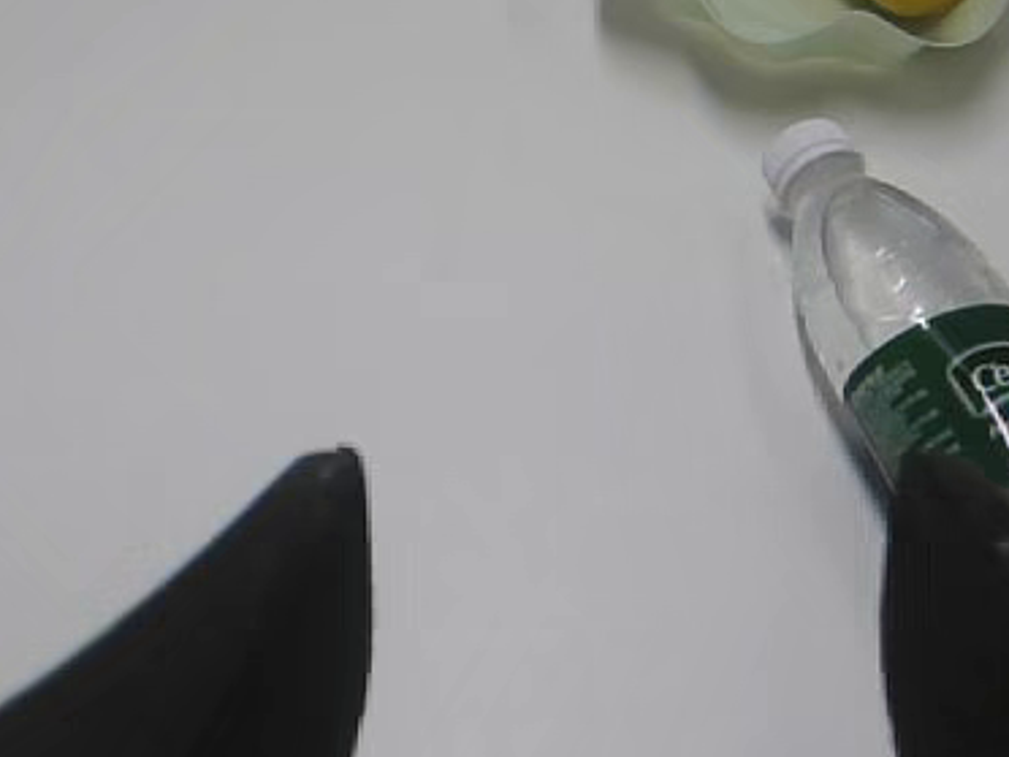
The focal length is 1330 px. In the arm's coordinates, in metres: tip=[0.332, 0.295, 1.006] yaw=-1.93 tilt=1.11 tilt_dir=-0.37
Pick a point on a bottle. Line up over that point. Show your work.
Bottle: at (975, 389)
Spot straight below the gripper: below the image
Error right in the image ~ 0.106 m
Error up in the image ~ 0.150 m
Image right, in the arm's axes = (cos(yaw), sin(yaw)) = (cos(-1.93), sin(-1.93)) = (-0.352, -0.936)
Image up, in the arm's axes = (-sin(yaw), cos(yaw)) = (0.936, -0.352)
Move = error right * image right + error up * image up = 0.106 * (-0.352, -0.936) + 0.150 * (0.936, -0.352) = (0.103, -0.152) m
New position = tip + move = (0.332, 0.295) + (0.103, -0.152) = (0.435, 0.143) m
Distance to move = sqrt(0.103**2 + (-0.152)**2) = 0.184 m
Lined up before the move (within 0.02 m)? 0.184 >= 0.02, so no
